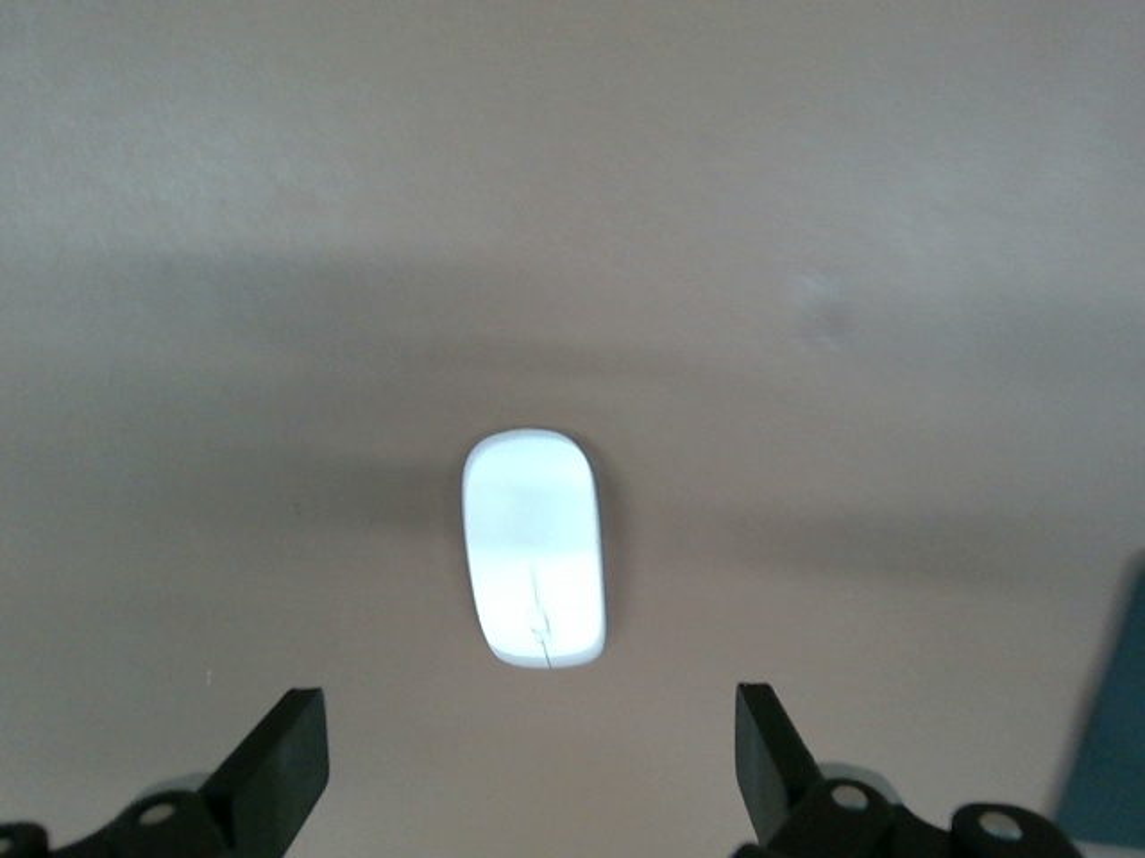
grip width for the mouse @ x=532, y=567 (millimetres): 62
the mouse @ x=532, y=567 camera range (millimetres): 317
